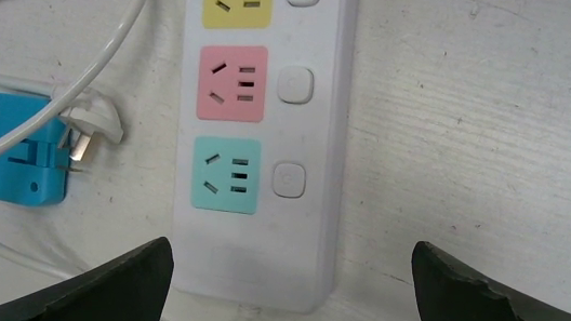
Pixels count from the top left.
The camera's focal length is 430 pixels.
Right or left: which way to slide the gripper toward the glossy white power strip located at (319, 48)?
right
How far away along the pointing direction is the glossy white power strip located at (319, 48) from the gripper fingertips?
8.5 centimetres
